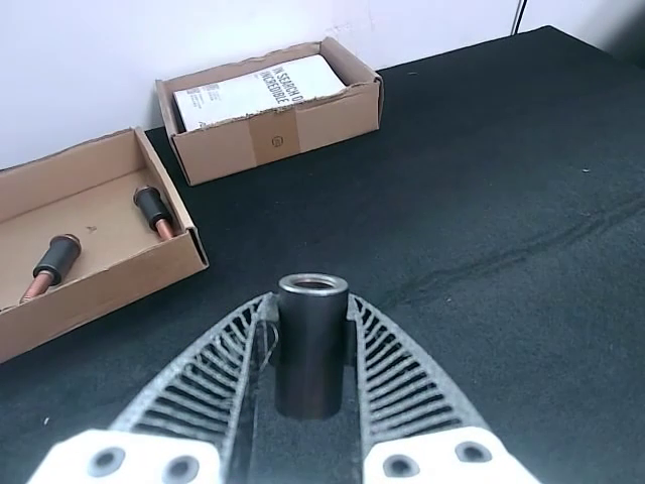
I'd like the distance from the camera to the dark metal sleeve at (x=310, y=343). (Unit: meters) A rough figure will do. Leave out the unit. 0.12
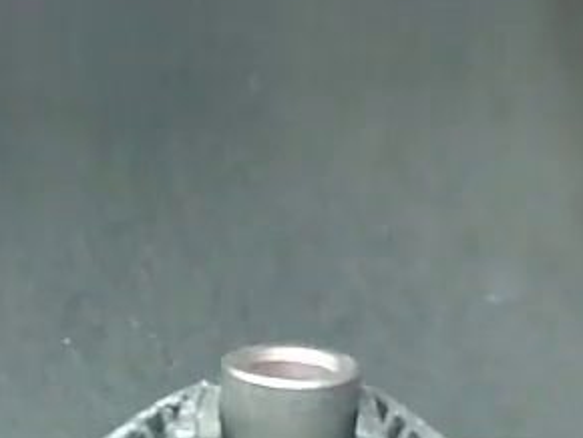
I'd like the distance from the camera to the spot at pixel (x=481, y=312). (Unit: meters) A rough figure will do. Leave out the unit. 0.26
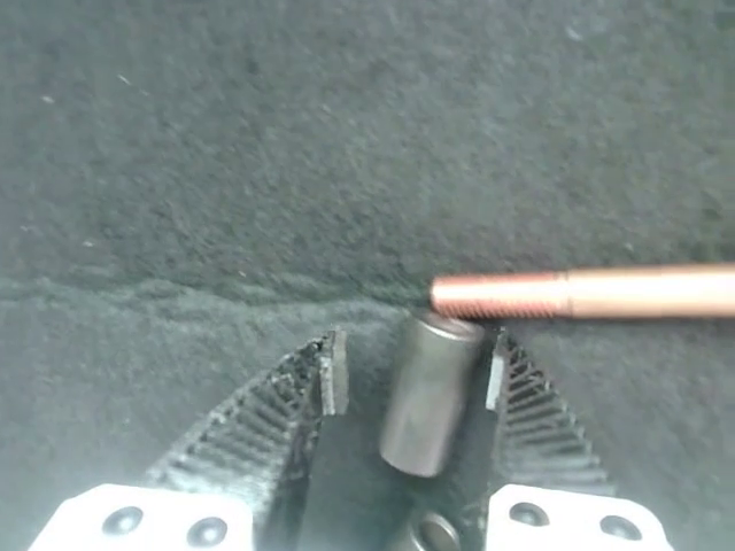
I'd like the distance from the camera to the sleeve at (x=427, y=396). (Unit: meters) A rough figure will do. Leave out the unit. 0.13
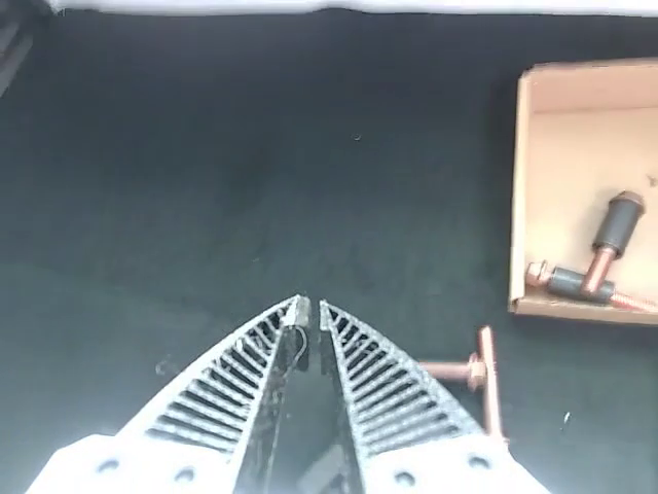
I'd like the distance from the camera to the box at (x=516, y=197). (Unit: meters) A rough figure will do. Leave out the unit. 0.28
